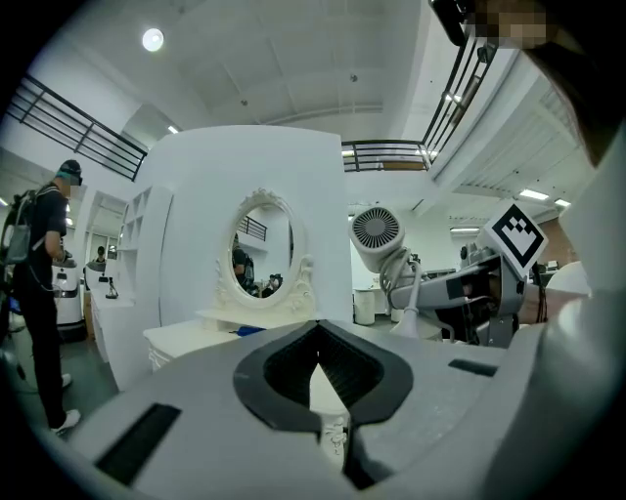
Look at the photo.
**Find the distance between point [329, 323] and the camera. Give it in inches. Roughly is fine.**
4 inches

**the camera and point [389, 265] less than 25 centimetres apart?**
yes

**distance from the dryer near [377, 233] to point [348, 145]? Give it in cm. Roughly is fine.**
349 centimetres

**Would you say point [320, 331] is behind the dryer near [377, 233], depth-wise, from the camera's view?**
no

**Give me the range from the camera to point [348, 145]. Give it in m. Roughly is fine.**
2.76 metres

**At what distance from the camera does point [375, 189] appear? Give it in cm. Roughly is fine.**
262 centimetres

